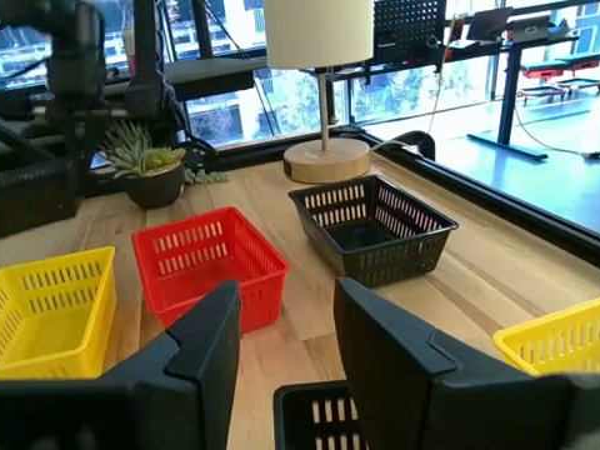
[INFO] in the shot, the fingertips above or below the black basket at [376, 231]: Below.
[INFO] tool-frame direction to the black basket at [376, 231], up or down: Down.
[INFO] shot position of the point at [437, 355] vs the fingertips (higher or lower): Lower.
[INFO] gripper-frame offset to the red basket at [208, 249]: Left by 58 millimetres / down by 125 millimetres / forward by 315 millimetres.
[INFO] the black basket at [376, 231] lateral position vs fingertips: Right by 136 millimetres.
